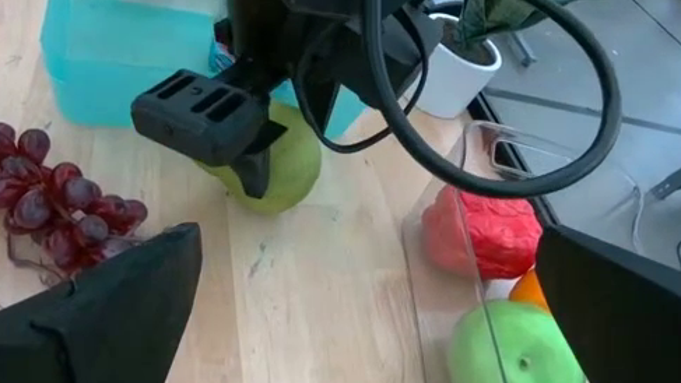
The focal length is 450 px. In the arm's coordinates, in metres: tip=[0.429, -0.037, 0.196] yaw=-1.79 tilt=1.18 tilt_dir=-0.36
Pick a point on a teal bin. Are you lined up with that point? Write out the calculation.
Teal bin: at (140, 28)
Where the gripper would land if lowered vertically: below the picture
Offset right in the picture ≈ -0.134 m
Offset up in the picture ≈ 0.320 m
Picture right, in the arm's axes = (cos(yaw), sin(yaw)) = (cos(-1.79), sin(-1.79)) = (-0.217, -0.976)
Picture up, in the arm's axes = (-sin(yaw), cos(yaw)) = (0.976, -0.217)
Move = offset right * picture right + offset up * picture up = -0.134 * (-0.217, -0.976) + 0.320 * (0.976, -0.217) = (0.341, 0.061) m
Target = tip + move = (0.429, -0.037) + (0.341, 0.061) = (0.770, 0.024) m
Distance to move = sqrt(0.341^2 + 0.061^2) = 0.346 m
Lined up (within 0.02 m)? 0.346 >= 0.02, so no
